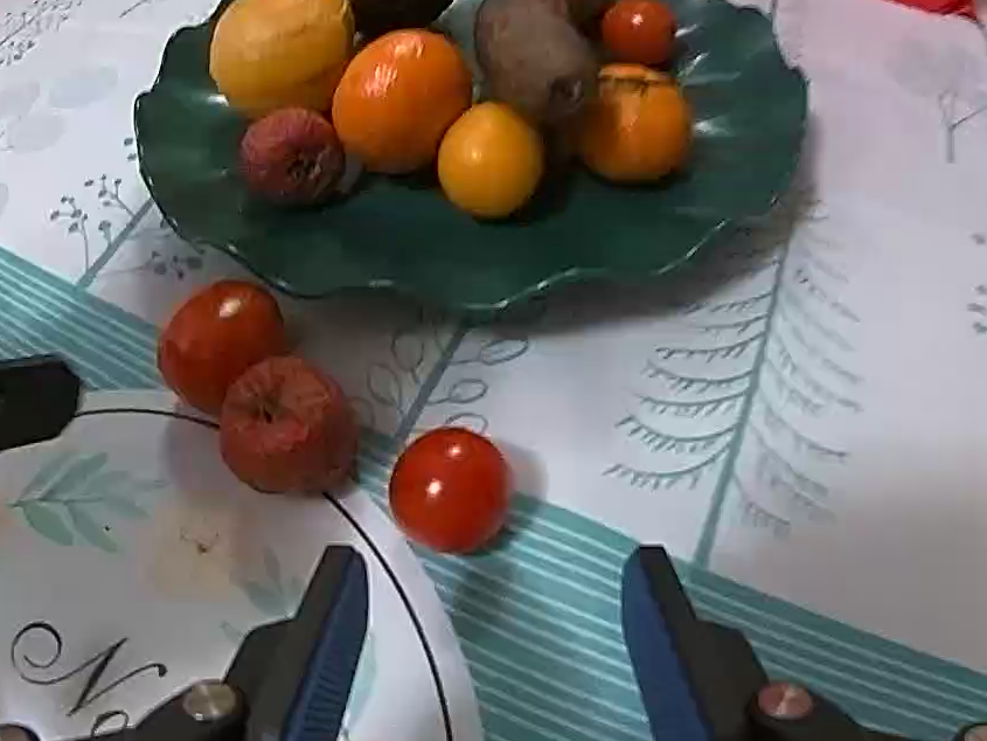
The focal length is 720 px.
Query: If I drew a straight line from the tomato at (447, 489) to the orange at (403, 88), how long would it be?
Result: 11.6 centimeters
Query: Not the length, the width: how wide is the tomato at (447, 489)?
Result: 2.6 centimeters
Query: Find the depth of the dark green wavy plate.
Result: 20.8 centimeters
